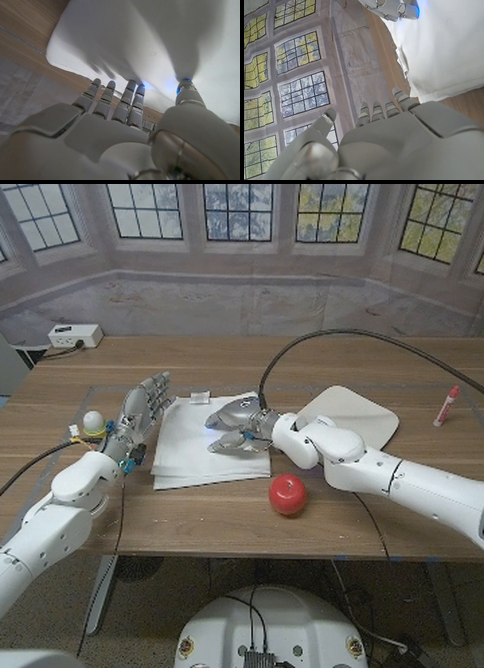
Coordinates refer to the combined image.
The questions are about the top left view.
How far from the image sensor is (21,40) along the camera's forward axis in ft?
0.641

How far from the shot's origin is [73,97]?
54.3 centimetres

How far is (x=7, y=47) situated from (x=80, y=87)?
197mm

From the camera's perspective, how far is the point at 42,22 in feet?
0.418

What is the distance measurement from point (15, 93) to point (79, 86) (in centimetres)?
21.8

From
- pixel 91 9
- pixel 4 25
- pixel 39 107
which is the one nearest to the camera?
pixel 91 9

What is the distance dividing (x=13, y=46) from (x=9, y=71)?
7.98 inches

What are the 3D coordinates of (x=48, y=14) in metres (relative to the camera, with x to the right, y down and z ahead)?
(-0.070, -0.067, 0.113)

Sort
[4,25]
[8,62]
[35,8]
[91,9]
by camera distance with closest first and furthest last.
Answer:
[91,9]
[35,8]
[4,25]
[8,62]

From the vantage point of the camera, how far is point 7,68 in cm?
37.5

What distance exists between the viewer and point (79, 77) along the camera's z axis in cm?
28.7

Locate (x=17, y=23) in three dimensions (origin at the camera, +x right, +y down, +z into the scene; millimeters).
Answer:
(-129, -78, 148)

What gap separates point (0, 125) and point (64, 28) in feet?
1.409

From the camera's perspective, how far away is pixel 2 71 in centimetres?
36.6

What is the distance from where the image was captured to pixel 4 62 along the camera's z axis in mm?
370

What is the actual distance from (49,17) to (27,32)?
0.075m

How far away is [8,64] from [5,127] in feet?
0.615

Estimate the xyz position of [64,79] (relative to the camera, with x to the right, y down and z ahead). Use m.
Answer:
(-0.181, -0.031, 0.373)

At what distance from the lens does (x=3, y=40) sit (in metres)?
0.226

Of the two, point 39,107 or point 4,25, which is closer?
point 4,25

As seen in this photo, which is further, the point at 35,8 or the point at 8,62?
the point at 8,62

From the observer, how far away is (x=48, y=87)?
46.3cm

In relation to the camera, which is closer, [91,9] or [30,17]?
[91,9]
